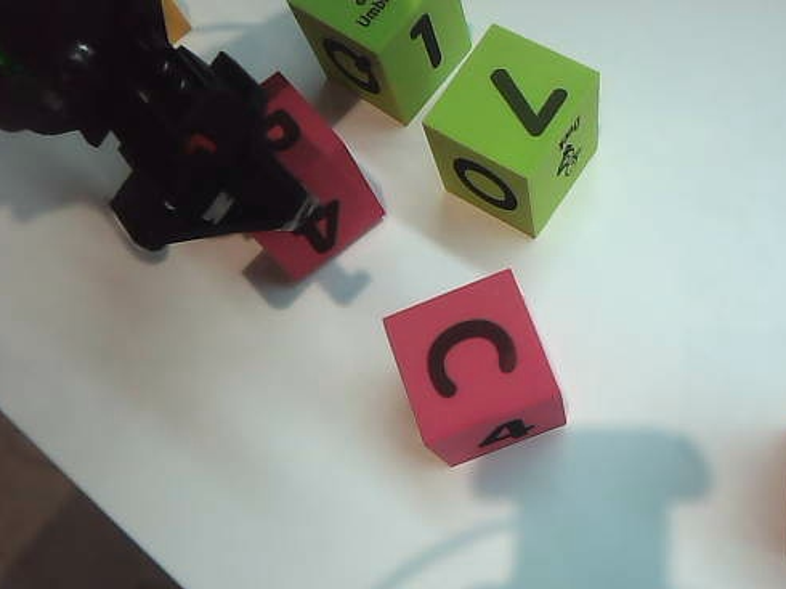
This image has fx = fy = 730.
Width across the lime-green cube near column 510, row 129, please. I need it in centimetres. ~6.7 centimetres
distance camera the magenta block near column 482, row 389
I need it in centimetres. ~25.1 centimetres
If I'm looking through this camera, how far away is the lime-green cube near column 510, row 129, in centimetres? ~27.5 centimetres
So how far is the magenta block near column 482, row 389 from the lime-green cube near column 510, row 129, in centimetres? ~10.1 centimetres
